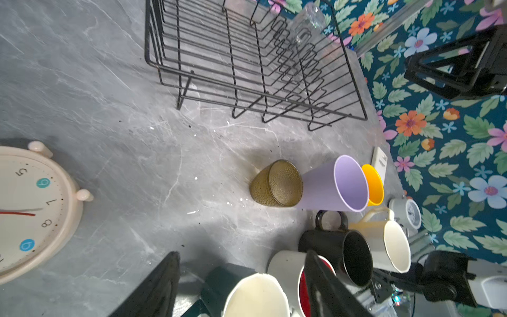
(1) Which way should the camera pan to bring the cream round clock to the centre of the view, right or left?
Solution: left
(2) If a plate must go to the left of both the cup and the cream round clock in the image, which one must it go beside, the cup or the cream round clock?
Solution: the cream round clock
